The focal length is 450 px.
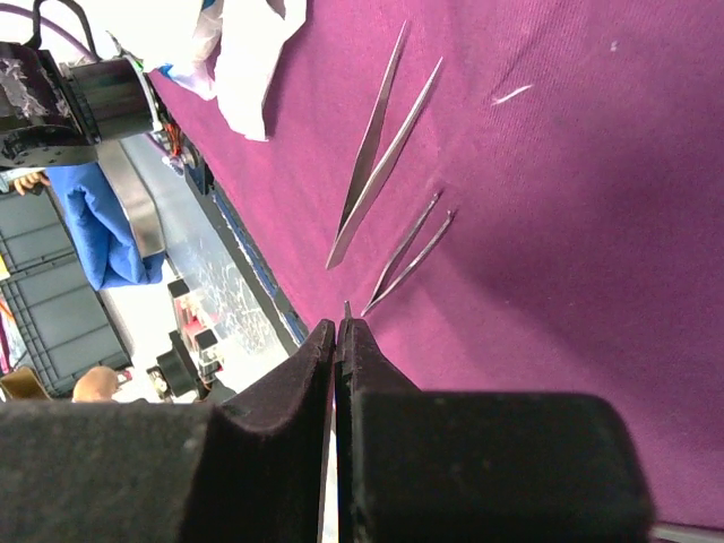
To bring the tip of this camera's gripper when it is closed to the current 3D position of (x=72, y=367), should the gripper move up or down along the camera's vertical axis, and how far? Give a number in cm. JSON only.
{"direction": "down", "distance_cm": 39.3}

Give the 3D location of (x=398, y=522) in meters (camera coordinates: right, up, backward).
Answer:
(0.002, -0.016, -0.028)

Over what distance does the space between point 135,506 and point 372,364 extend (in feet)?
0.237

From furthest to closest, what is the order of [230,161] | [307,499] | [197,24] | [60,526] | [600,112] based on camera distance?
[230,161], [197,24], [600,112], [307,499], [60,526]

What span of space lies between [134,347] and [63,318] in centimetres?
37.1

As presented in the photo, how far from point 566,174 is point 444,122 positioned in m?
0.042

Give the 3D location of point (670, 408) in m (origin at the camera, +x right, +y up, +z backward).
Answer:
(0.081, -0.035, -0.115)

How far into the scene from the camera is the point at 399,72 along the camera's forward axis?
144 mm

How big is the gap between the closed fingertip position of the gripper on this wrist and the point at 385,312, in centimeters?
7.1

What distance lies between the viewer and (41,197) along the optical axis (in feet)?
6.962

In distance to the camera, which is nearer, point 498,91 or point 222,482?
point 222,482

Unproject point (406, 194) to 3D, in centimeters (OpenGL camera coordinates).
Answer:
(1.6, 3.1, -16.7)

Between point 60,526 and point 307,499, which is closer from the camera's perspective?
point 60,526

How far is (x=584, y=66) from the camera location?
98 mm

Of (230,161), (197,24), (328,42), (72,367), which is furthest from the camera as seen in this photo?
(72,367)

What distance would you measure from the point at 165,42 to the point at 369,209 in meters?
0.127

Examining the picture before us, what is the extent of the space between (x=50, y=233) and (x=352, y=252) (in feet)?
7.848

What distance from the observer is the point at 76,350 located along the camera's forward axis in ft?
6.555

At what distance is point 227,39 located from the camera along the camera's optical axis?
8.09 inches

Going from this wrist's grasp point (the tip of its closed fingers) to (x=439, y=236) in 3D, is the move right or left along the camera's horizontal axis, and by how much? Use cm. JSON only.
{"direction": "right", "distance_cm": 3.6}

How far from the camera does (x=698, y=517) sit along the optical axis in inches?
4.81

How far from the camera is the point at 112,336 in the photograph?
2.058 m

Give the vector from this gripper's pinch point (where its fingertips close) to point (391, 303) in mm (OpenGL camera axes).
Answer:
(22, 4, -60)

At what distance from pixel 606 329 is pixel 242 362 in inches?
23.13

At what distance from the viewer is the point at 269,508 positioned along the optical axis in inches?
1.76

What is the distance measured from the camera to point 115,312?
2.007m

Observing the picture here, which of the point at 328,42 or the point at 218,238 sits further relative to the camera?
the point at 218,238
